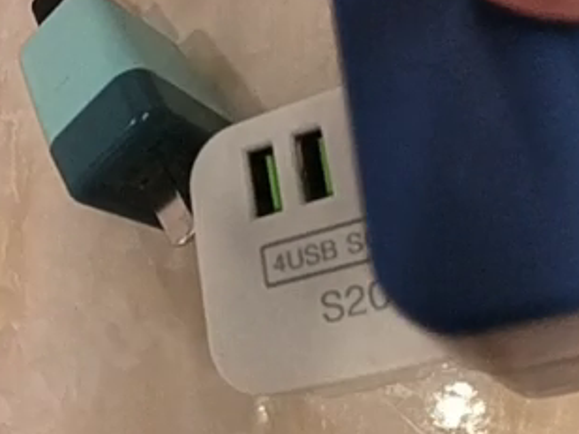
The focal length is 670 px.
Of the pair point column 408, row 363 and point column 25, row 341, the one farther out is point column 25, row 341.
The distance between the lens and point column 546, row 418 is 11.5 centimetres.
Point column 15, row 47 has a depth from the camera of 20.0 centimetres.
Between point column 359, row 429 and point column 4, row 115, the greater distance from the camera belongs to point column 4, row 115.
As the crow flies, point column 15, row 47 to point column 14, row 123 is 2.7 centimetres.
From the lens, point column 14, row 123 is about 19.3 centimetres away.
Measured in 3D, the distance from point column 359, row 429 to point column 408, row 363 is 3.8 centimetres.
